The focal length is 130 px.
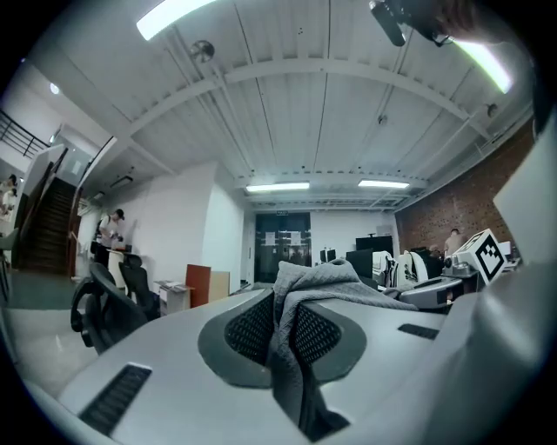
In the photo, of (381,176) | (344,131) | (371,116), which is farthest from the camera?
(381,176)

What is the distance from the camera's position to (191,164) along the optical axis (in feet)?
7.420

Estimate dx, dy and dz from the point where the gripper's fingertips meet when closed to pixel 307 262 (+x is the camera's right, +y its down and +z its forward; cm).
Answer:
(96.7, 117.7, 394.9)

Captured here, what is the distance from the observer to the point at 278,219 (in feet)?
14.823

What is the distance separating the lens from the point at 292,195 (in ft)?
11.120

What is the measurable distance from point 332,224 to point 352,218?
769 mm

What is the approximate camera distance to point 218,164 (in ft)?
7.282

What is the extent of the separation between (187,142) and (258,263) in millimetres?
3776

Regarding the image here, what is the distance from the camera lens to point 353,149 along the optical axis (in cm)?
187.4

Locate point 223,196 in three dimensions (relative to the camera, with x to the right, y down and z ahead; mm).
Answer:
(-1039, -537, 2409)

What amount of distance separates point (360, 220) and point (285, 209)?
8.436 feet

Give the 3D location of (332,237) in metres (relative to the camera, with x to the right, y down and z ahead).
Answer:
(1.771, 0.426, 4.055)

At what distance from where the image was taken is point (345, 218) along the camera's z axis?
13.510ft

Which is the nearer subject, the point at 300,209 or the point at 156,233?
the point at 156,233

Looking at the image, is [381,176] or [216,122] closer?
[216,122]

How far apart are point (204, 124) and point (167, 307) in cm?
249.6

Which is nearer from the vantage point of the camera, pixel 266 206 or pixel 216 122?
pixel 216 122

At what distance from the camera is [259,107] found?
4.243 ft

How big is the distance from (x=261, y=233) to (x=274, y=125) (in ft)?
11.122

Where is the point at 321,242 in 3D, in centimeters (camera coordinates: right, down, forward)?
(142.3, 59.0, 407.1)

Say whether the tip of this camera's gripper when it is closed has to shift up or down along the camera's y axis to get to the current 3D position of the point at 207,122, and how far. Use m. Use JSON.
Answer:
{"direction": "up", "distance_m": 1.470}

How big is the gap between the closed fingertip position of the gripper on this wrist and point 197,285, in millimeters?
2063

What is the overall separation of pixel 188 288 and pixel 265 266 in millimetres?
2857

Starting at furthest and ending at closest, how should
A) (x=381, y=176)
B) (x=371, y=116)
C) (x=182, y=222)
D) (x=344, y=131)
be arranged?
(x=381, y=176)
(x=182, y=222)
(x=344, y=131)
(x=371, y=116)

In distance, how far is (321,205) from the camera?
4.040 m

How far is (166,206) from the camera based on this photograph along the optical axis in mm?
2109

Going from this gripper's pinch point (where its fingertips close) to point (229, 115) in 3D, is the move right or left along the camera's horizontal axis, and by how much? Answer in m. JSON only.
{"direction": "left", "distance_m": 0.631}
